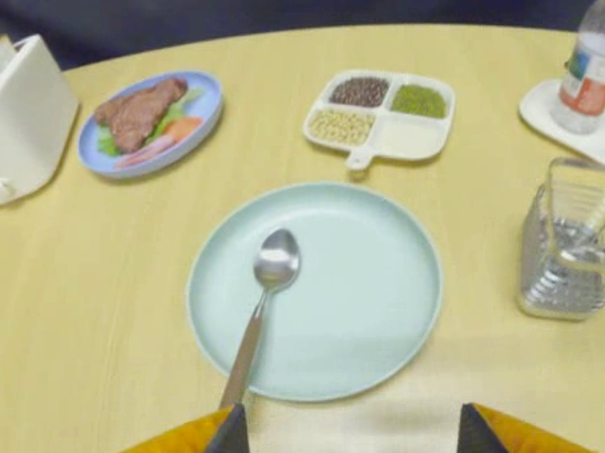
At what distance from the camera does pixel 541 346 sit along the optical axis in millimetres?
280

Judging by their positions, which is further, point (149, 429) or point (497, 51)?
point (497, 51)

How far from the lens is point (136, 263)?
39.9cm

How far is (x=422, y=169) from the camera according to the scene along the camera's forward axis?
428 millimetres

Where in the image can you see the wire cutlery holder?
[579, 241]

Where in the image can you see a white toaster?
(7,118)

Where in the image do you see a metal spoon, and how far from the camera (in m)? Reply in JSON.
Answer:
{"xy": [278, 257], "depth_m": 0.361}

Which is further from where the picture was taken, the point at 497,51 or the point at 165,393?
the point at 497,51

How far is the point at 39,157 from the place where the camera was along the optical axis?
0.46 metres

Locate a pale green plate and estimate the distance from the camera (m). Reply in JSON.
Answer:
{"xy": [355, 300], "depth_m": 0.336}

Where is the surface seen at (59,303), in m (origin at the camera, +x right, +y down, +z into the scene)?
(-0.254, 0.088, 0.382)

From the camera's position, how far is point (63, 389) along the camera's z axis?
1.050 ft

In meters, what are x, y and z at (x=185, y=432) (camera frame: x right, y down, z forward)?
(-0.040, 0.075, 0.120)

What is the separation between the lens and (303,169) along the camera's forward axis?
0.45m

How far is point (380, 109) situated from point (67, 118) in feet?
1.43

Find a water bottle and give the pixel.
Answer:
(600, 57)

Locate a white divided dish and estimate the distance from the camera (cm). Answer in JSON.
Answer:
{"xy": [382, 117], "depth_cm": 46.7}

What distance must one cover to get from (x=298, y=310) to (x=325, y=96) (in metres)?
0.31

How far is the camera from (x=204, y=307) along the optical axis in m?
0.34

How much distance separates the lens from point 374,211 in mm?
378

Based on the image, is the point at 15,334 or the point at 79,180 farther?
the point at 79,180

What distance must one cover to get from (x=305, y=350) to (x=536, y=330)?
18.3 centimetres

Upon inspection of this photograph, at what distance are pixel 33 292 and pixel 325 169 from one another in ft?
1.17
